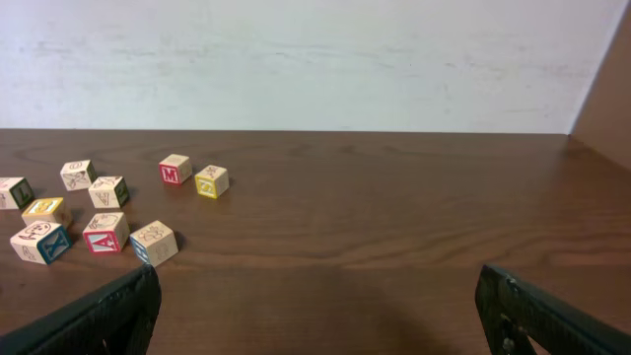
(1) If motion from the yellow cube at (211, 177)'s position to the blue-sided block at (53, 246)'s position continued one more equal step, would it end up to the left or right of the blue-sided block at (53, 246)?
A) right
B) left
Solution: B)
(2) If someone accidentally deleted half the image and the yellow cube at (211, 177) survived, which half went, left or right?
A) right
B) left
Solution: A)
